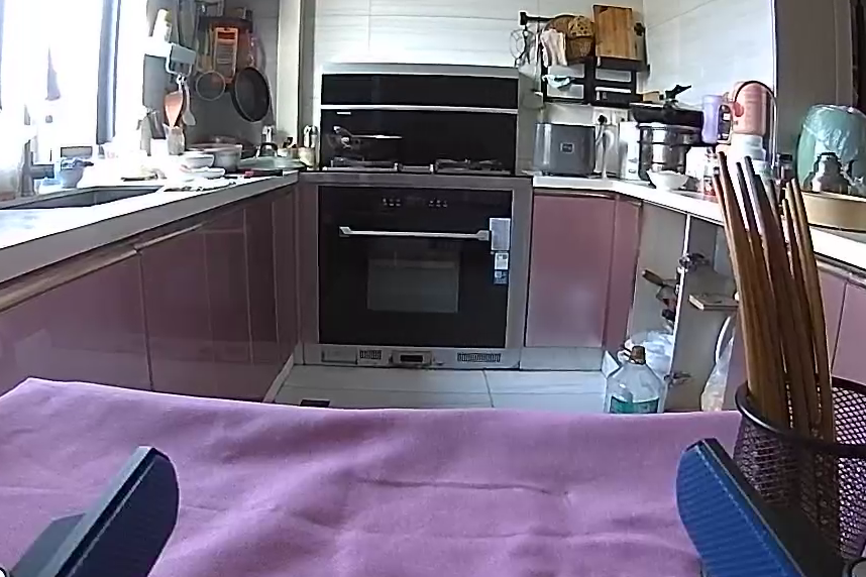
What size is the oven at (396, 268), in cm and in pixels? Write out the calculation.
Actual size ~ 83.4 cm
Edge pixels: (317, 266), (527, 273)
Size in pixels = sqrt((527 - 317)**2 + (273 - 266)**2) = 210 px
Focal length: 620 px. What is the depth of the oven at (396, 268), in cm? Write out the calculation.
Depth = focal length * actual size / size in pixels = 620 * 83.4 / 210 = 246.2 cm
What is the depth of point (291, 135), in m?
2.811
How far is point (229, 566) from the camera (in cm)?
25.9
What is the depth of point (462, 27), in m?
2.795
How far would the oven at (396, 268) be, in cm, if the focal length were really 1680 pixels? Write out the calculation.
Depth = focal length * actual size / size in pixels = 1680 * 83.4 / 210 = 667.2 cm
